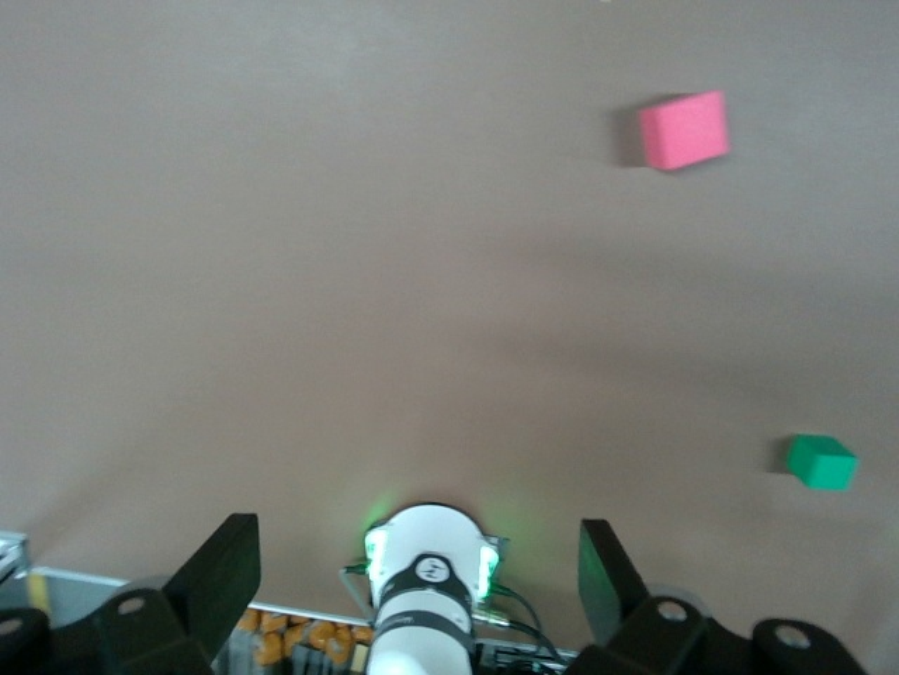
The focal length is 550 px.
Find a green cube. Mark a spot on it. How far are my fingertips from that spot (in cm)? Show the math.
Where the fingertips would meet: at (419, 549), depth ~ 16.4 cm
Green cube: at (819, 460), depth ~ 66.6 cm
Ahead = object depth - fingertip depth = 66.6 - 16.4 = 50.2 cm
Right of the fingertips ~ 46.2 cm
Down from the fingertips ~ 8.2 cm
Distance = sqrt(ahead**2 + right**2 + down**2) = sqrt(50.2**2 + 46.2**2 + 8.2**2) = 68.7 cm
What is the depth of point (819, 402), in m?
0.690
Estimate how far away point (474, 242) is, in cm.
63.0
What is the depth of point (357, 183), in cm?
61.0
